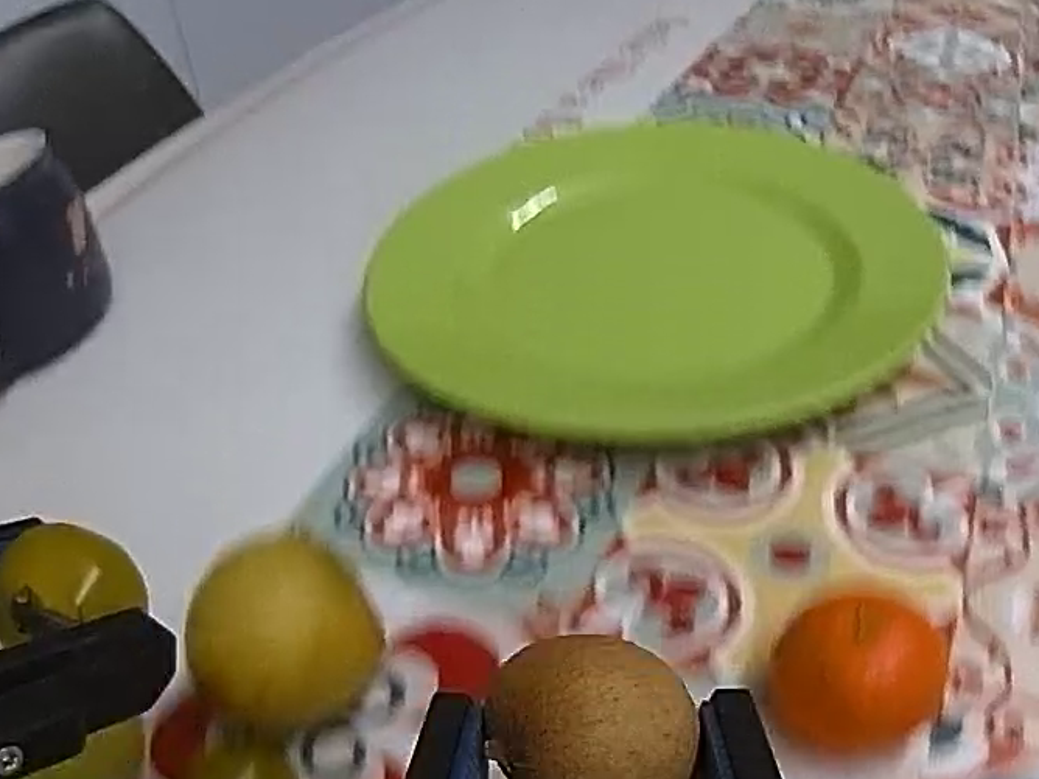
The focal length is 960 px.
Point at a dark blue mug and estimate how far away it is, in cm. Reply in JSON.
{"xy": [10, 271], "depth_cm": 33.6}
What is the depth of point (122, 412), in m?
0.34
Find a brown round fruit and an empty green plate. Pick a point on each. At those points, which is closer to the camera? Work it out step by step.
Brown round fruit: at (596, 737), depth ≈ 10.3 cm
Empty green plate: at (658, 282), depth ≈ 35.9 cm
Compare the depths: 10.3 < 35.9
Closer to the camera: brown round fruit
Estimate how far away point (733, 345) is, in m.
0.33
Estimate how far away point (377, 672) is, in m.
0.24
